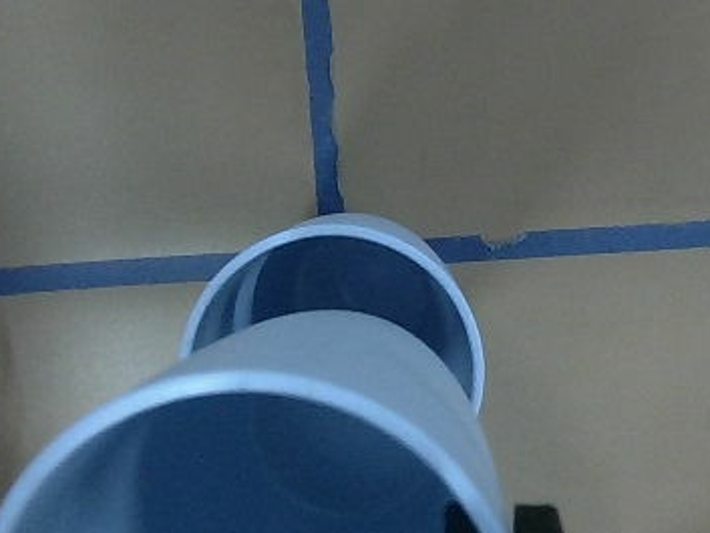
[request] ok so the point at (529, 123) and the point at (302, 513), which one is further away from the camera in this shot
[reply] The point at (529, 123)
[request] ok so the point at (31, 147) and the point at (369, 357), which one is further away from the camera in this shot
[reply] The point at (31, 147)
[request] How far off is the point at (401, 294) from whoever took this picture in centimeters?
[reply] 33.6 centimetres
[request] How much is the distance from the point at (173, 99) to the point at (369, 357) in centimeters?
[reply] 19.0 centimetres
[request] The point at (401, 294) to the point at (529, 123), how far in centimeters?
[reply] 7.7 centimetres
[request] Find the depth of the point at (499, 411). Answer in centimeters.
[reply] 35.0 centimetres
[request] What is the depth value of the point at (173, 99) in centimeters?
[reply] 33.9 centimetres
